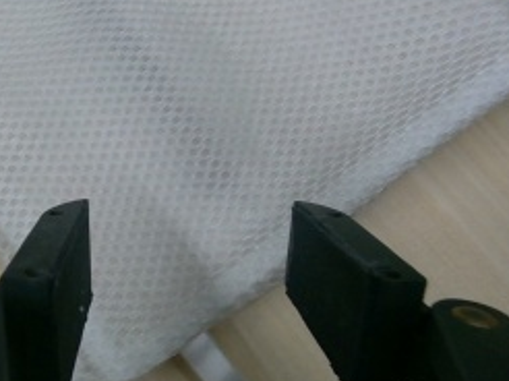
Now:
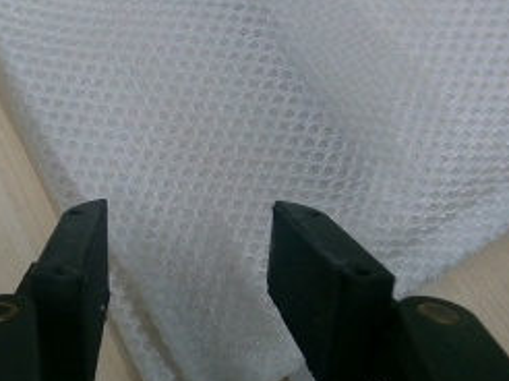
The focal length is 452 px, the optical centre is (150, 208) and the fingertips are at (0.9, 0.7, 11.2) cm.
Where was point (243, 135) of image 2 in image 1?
[137, 154]
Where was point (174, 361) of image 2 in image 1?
[87, 353]
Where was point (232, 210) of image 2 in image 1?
[133, 218]
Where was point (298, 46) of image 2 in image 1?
[176, 75]
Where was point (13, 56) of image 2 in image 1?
out of view
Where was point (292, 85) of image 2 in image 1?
[174, 107]
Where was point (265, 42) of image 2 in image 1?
[149, 74]
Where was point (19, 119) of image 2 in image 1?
out of view
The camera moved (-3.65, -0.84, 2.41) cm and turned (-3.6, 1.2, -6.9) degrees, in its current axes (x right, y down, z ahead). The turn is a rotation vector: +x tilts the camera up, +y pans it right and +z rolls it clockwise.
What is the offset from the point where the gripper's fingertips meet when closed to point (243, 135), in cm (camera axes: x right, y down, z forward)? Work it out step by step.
Match in image 1: (137, 154)
Lens distortion: small
With the camera's turn undone = (137, 154) rotated by (3.6, -1.2, 6.9) degrees = (136, 123)
Parallax in x = 136 - 243 = -107 px
Pixels from centre = 136 - 150 = -14 px
Depth = (focal length * move right - pixels from centre * move ahead) / parallax = (452 * (-3.65) - (-14) * 2.41) / (-107) = (-1649.8 - (-33.74)) / (-107) = -1616.06 / (-107) = 15.1 cm
Right of the camera = (x - centre x) * depth / focal length = (243 - 150) * 15.1 / 452 = 3.1 cm
Down from the camera = (y - centre y) * depth / focal length = (135 - 208) * 15.1 / 452 = -2.4 cm
From the fingertips = (right, down, depth) - fingertips = (3.1, -2.4, 15.1) - (0.9, 0.7, 11.2) = (2.2, -3.1, 3.9) cm
Is that point where the fingertips would close? no
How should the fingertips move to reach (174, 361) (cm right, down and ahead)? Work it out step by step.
Match in image 1: (87, 353)
Lens distortion: small
With the camera's turn undone = (87, 353) rotated by (3.6, -1.2, 6.9) degrees = (63, 314)
Parallax in x = 63 - 174 = -111 px
Pixels from centre = 63 - 150 = -87 px
Depth = (focal length * move right - pixels from centre * move ahead) / parallax = (452 * (-3.65) - (-87) * 2.41) / (-111) = (-1649.8 - (-209.67)) / (-111) = -1440.13 / (-111) = 13.0 cm
Right of the camera = (x - centre x) * depth / focal length = (174 - 150) * 13.0 / 452 = 0.7 cm
Down from the camera = (y - centre y) * depth / focal length = (361 - 208) * 13.0 / 452 = 4.4 cm
From the fingertips = (right, down, depth) - fingertips = (0.7, 4.4, 13.0) - (0.9, 0.7, 11.2) = (-0.2, 3.7, 1.8) cm
Is that point where the fingertips would close? no
